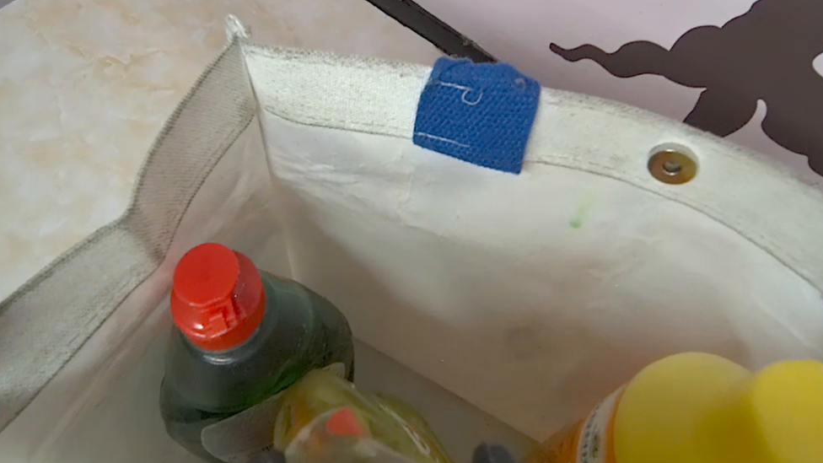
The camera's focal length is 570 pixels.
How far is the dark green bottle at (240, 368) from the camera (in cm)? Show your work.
Actual size ≈ 7.5 cm
Endpoints: (196, 454), (286, 279)
Apparent size = √((286 − 196)² + (454 − 279)²) = 197 px
Depth = focal length × actual size ÷ apparent size = 570 × 7.5 ÷ 197 = 21.7 cm
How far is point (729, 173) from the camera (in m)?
0.182
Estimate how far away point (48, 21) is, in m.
0.525
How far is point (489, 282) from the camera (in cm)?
27.7
